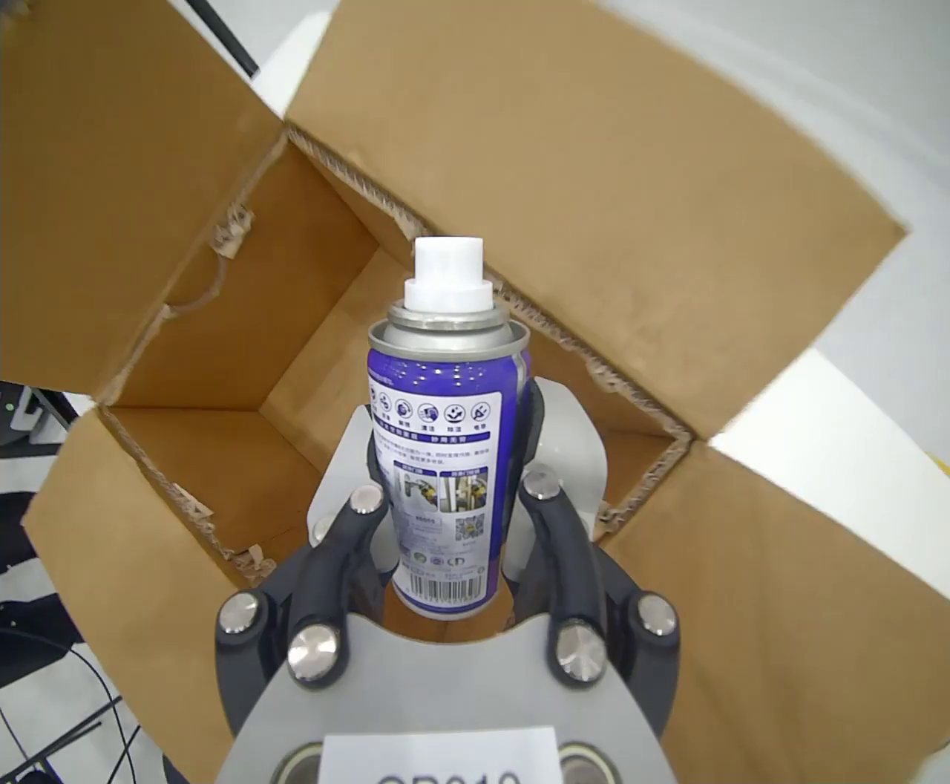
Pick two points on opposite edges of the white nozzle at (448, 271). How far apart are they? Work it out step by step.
Actual size ~ 1.8 cm
Edge pixels: (448, 236), (448, 313)
Size in pixels = 313 - 236 = 77 px
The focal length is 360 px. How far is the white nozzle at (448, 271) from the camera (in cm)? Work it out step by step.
Distance from the camera = focal length * actual size / size in pixels = 360 * 1.8 / 77 = 8.4 cm
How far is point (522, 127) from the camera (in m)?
0.169
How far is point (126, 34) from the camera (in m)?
0.137
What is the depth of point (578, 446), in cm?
9.1
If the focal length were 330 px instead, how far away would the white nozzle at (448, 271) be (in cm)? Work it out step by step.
Distance from the camera = focal length * actual size / size in pixels = 330 * 1.8 / 77 = 7.7 cm
